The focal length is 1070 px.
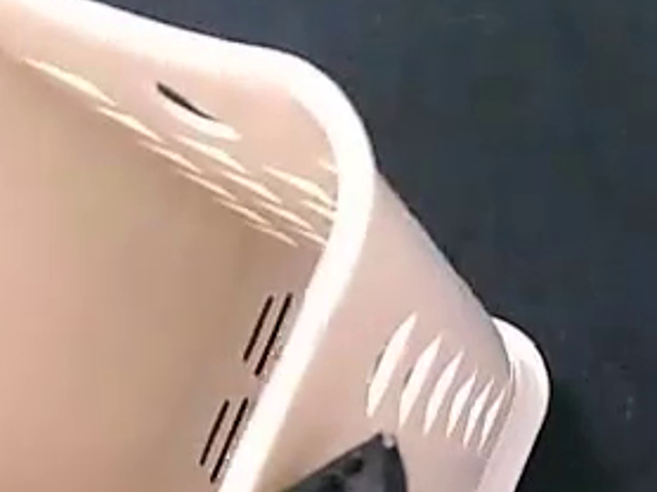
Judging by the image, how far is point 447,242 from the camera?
0.288 metres

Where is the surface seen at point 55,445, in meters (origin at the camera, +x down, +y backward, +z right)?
(0.043, -0.236, -0.058)

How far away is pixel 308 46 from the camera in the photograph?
0.318 m

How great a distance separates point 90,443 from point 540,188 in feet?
0.432

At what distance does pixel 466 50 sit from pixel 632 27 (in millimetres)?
47

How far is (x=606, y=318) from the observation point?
270 mm

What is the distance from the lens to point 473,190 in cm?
29.1

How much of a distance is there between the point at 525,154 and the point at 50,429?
141 millimetres

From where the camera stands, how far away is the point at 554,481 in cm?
25.7

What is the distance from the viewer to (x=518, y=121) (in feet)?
0.970

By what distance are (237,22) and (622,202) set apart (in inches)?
4.93

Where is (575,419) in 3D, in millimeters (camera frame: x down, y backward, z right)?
(43, -262, 62)

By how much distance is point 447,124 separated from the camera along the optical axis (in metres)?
0.300

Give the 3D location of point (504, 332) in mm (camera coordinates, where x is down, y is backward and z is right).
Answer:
(22, -269, 45)

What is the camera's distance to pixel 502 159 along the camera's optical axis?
293 mm

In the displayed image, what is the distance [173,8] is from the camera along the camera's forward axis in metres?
0.332
